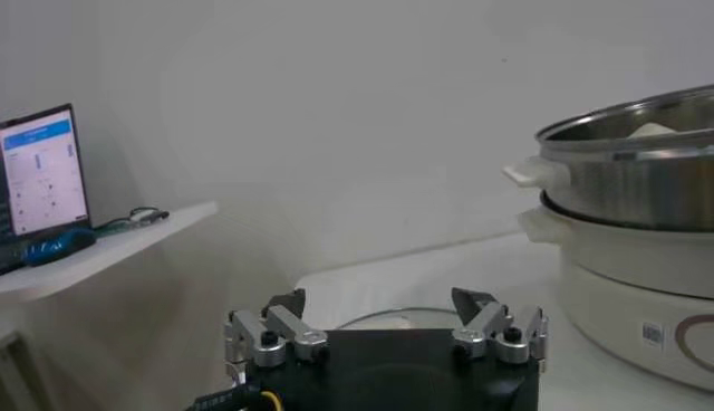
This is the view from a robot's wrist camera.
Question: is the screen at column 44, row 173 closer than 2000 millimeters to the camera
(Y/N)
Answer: Y

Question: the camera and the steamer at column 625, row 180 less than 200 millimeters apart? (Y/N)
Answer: N

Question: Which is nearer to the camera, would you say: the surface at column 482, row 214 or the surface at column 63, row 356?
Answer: surface at column 482, row 214

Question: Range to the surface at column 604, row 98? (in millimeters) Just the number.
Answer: 646

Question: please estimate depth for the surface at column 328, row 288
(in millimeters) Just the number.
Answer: 678

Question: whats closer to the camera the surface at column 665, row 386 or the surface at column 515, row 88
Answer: surface at column 665, row 386

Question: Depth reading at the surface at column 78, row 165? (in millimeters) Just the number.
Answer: 717

